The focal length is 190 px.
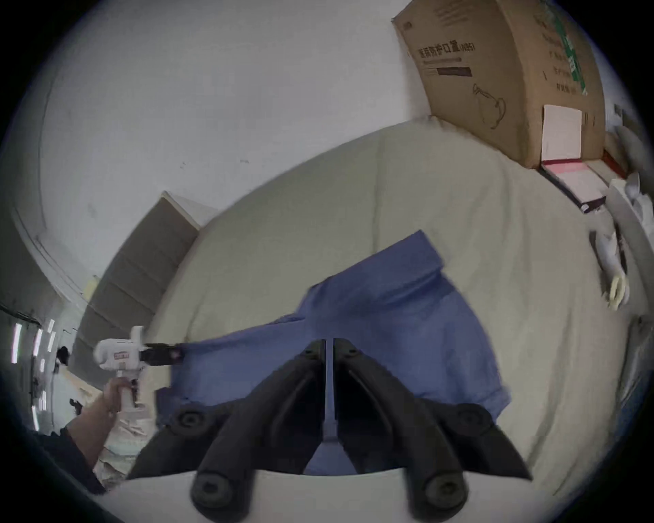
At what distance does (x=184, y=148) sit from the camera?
74.4 cm

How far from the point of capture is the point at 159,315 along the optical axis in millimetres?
646

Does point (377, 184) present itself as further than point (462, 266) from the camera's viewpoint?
Yes

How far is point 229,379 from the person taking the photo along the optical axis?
0.900ft

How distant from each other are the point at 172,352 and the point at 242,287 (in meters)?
0.27

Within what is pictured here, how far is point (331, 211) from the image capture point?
448 millimetres

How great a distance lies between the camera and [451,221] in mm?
274

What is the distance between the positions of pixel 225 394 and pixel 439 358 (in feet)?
1.11

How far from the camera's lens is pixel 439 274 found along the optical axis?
23.2cm

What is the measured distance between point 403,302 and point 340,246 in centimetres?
16.4

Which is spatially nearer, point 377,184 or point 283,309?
point 283,309

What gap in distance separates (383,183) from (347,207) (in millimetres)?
107

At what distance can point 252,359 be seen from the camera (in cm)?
28.1

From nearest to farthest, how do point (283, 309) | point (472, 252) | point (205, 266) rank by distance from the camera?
point (472, 252)
point (283, 309)
point (205, 266)

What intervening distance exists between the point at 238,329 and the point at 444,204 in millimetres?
462

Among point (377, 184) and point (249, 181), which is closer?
point (377, 184)

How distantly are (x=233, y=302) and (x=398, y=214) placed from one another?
40.1 centimetres

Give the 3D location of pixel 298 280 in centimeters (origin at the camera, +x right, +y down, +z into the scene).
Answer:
(-5.2, 3.5, 35.3)

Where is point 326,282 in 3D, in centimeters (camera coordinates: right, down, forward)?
(-0.1, 3.3, 30.4)

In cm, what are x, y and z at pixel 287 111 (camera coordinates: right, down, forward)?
(-17.2, -66.7, 67.6)

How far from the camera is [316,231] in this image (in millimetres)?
426

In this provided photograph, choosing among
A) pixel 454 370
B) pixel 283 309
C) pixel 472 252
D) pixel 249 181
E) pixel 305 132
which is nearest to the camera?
pixel 454 370

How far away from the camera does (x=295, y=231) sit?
1.538 ft
